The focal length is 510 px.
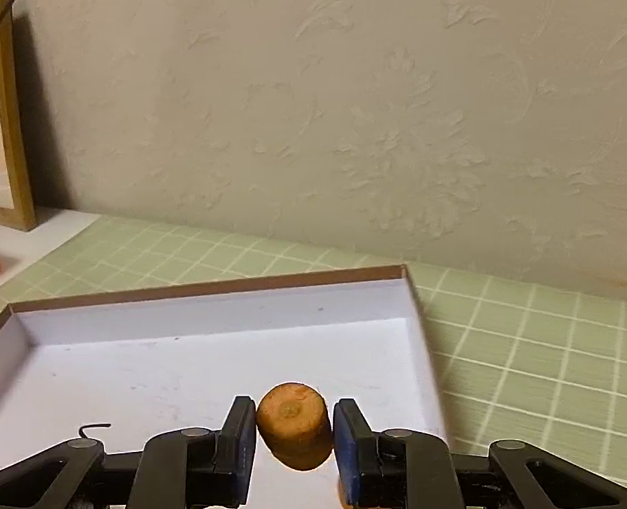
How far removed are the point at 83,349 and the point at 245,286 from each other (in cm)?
15.1

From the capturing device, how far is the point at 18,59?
654 mm

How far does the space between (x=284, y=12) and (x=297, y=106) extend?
0.090 metres

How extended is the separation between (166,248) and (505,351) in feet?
1.170

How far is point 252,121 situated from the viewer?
50.2 cm

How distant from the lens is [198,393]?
332 millimetres

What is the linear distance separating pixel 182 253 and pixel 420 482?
0.470 meters

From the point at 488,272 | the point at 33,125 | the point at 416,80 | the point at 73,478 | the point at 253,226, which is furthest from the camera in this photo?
the point at 33,125

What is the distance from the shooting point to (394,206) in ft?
1.523

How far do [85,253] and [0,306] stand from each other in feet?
0.390

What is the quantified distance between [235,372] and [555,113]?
0.304 meters

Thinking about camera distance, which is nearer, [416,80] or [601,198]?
[601,198]

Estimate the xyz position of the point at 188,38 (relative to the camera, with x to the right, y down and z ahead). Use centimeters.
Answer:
(-12.7, -22.6, 49.1)

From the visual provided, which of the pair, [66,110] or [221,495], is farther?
[66,110]

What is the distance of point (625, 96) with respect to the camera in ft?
1.037

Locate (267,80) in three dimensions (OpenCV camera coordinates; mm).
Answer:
(-43, -166, 471)

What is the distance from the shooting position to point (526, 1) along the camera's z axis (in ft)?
1.064

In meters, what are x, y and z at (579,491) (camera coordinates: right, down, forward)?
(0.045, 0.039, 0.071)

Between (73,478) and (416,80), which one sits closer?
(73,478)

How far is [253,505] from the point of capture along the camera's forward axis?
247 mm

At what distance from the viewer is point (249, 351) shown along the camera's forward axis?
36.7cm

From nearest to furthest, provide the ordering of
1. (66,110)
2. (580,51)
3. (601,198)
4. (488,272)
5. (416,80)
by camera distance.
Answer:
(580,51) < (601,198) < (416,80) < (488,272) < (66,110)

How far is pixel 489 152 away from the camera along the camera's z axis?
15.60 inches
